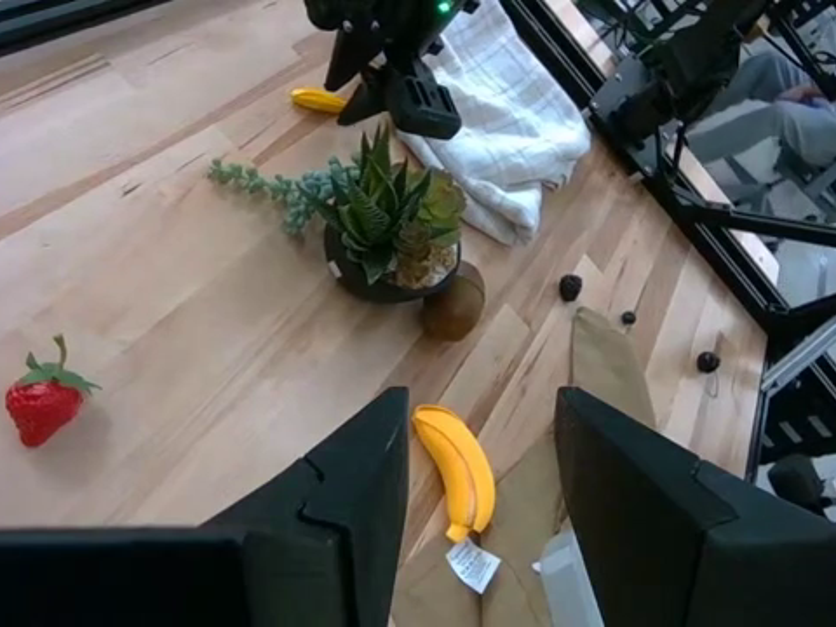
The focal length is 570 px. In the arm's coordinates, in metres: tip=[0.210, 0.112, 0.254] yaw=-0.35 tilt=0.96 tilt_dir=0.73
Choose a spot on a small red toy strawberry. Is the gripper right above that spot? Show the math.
Small red toy strawberry: pixel (44, 397)
Going straight down, the gripper lands at: (192, 534)
Error right in the picture ≈ -0.086 m
Error up in the picture ≈ 0.057 m
Picture right, in the arm's axes = (cos(yaw), sin(yaw)) = (cos(-0.35), sin(-0.35)) = (0.939, -0.343)
Picture up, in the arm's axes = (-sin(yaw), cos(yaw)) = (0.343, 0.939)
Move = error right * picture right + error up * picture up = -0.086 * (0.939, -0.343) + 0.057 * (0.343, 0.939) = (-0.061, 0.083) m
New position = tip + move = (0.210, 0.112) + (-0.061, 0.083) = (0.149, 0.195) m
Distance to move = sqrt((-0.061)^2 + 0.083^2) = 0.103 m
Lined up (within 0.02 m)? 0.103 >= 0.02, so no
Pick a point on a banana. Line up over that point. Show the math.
Banana: pixel (446, 438)
Going straight down, the gripper lands at: (192, 534)
Error right in the picture ≈ 0.156 m
Error up in the picture ≈ 0.071 m
Picture right, in the arm's axes = (cos(yaw), sin(yaw)) = (cos(-0.35), sin(-0.35)) = (0.939, -0.343)
Picture up, in the arm's axes = (-sin(yaw), cos(yaw)) = (0.343, 0.939)
Move = error right * picture right + error up * picture up = 0.156 * (0.939, -0.343) + 0.071 * (0.343, 0.939) = (0.171, 0.013) m
New position = tip + move = (0.210, 0.112) + (0.171, 0.013) = (0.381, 0.125) m
Distance to move = sqrt(0.171^2 + 0.013^2) = 0.171 m
Lined up to begin with (within 0.02 m)? 0.171 >= 0.02, so no
